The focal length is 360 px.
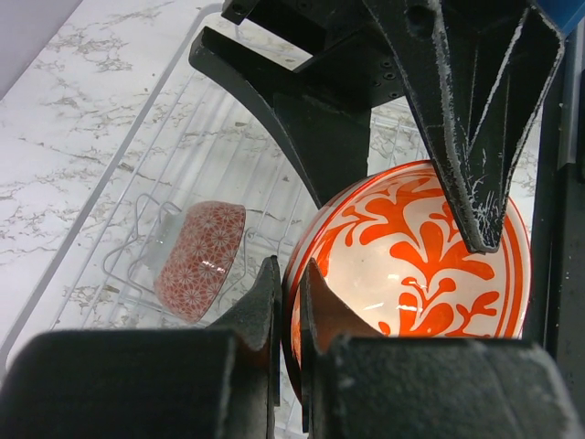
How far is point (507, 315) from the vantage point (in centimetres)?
16.4

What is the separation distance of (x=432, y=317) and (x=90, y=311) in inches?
13.55

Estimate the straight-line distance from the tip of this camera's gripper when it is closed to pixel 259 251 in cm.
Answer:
26.0

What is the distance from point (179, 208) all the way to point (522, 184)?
422 millimetres

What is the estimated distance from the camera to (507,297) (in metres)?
0.165

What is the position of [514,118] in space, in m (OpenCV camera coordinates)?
(0.077, -0.036, 0.126)

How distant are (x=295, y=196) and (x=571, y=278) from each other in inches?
12.89

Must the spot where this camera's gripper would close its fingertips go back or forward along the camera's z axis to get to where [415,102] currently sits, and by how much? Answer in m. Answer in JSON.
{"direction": "back", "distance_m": 0.032}

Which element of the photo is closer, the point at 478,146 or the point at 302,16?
the point at 478,146

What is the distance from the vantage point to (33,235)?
0.406 m

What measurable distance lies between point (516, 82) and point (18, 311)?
471mm

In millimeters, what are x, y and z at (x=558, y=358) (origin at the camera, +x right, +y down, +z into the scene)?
(271, 142, 367)

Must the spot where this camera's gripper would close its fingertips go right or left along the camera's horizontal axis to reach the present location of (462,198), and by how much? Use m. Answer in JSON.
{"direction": "right", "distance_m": 0.057}

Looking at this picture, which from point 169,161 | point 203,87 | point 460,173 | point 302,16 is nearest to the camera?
point 460,173

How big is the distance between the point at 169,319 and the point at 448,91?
349 millimetres

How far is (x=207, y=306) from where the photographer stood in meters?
0.279

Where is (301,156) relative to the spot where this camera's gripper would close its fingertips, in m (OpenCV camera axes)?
(0.003, -0.048, 0.015)

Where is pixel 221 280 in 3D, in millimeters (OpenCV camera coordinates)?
(-58, 46, 275)

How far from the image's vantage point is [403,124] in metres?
0.474

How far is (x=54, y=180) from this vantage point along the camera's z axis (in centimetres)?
43.2

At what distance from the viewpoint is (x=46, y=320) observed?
37.1 cm

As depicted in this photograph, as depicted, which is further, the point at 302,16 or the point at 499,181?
the point at 302,16

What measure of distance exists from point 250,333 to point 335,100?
5.16 inches

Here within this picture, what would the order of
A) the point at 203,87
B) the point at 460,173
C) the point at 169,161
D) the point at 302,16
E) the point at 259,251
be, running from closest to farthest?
the point at 460,173 < the point at 302,16 < the point at 259,251 < the point at 169,161 < the point at 203,87

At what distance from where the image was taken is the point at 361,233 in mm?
170

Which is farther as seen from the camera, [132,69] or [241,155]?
[132,69]

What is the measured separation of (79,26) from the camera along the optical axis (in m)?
0.527
